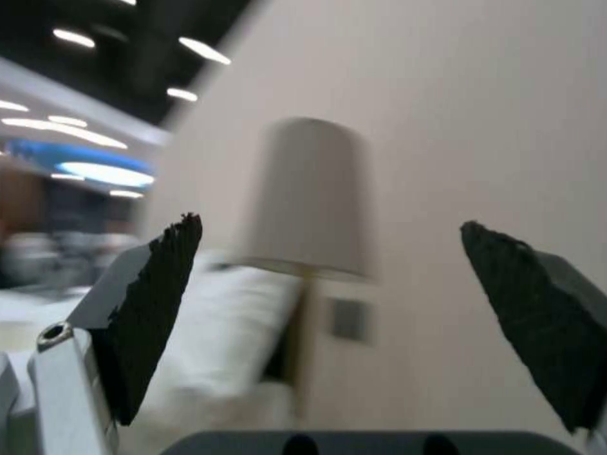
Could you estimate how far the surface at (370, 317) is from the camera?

0.915 metres.

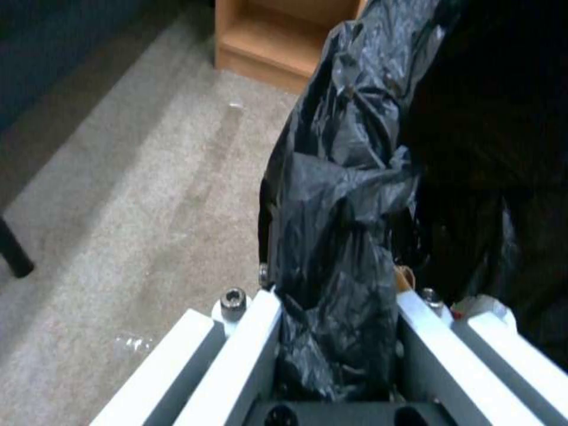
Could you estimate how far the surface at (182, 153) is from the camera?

0.695 metres.

